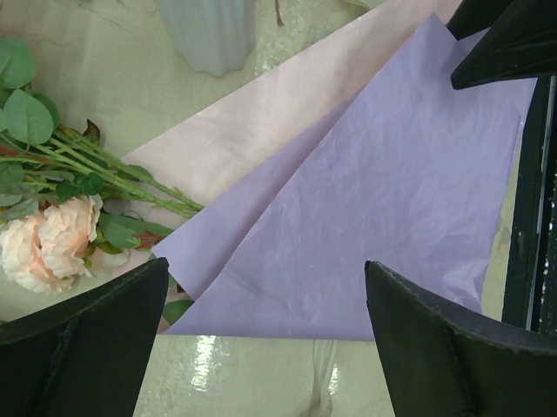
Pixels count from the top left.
range to pixel (59, 230):
26 cm
range to pixel (59, 169):
28 cm
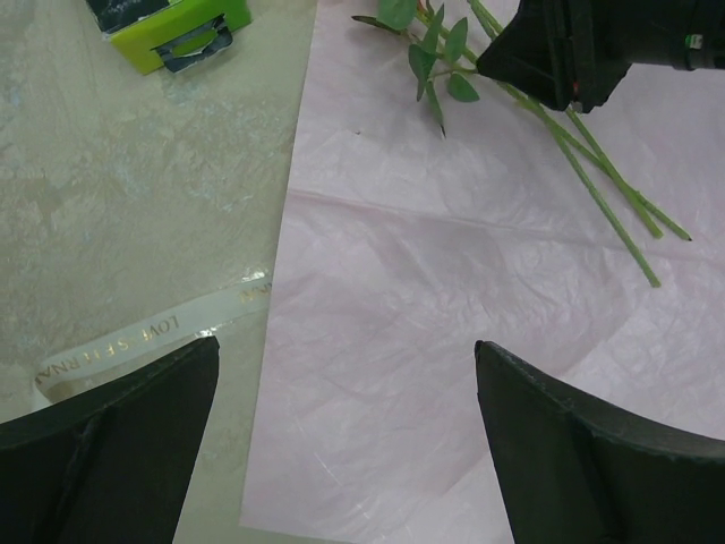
range to pixel (520, 360):
12 cm
range to pixel (500, 444):
12 cm
